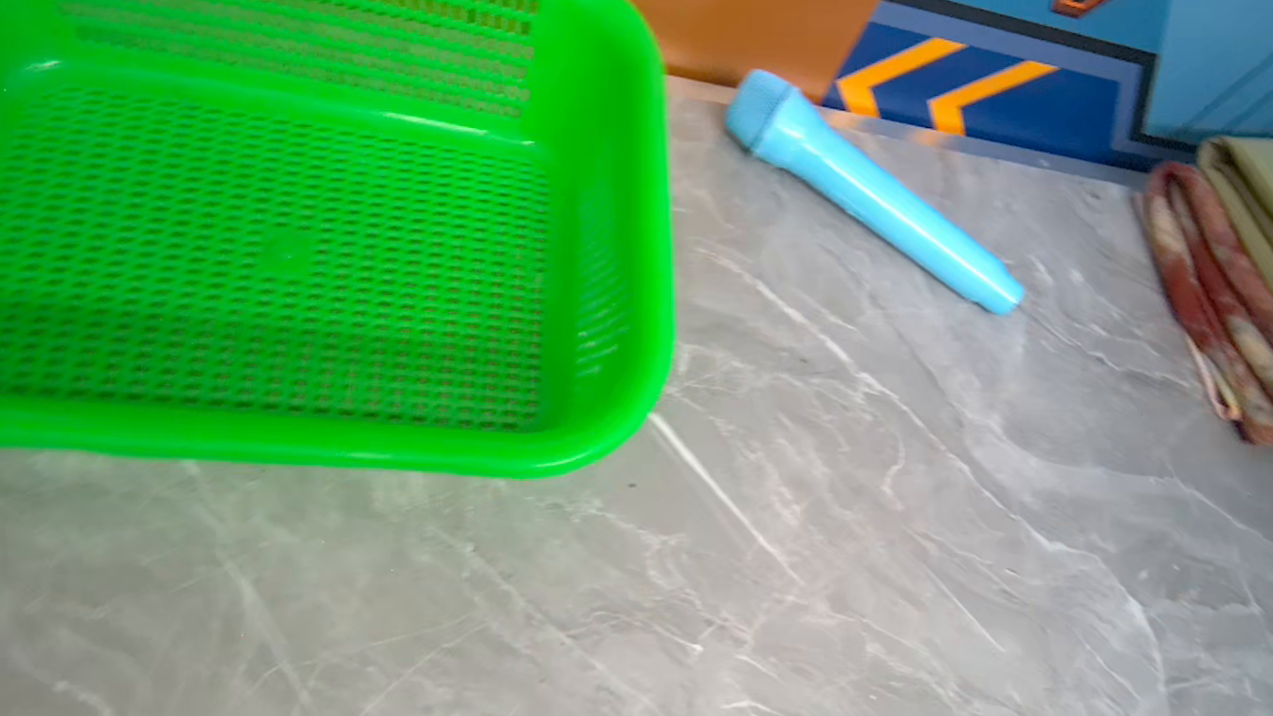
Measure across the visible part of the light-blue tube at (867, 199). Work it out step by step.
Actual size: about 23.2 cm
Opposite edges: (737, 90), (1004, 313)
Size in pixels = sqrt((1004 - 737)^2 + (313 - 90)^2) = 348 px
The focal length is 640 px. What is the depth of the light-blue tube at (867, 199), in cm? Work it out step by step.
Distance from the camera = focal length * actual size / size in pixels = 640 * 23.2 / 348 = 42.7 cm
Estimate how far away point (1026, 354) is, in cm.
45.4
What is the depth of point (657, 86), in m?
0.323
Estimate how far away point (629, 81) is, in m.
0.330
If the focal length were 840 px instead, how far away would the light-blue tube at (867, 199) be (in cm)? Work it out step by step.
Distance from the camera = focal length * actual size / size in pixels = 840 * 23.2 / 348 = 56.0 cm
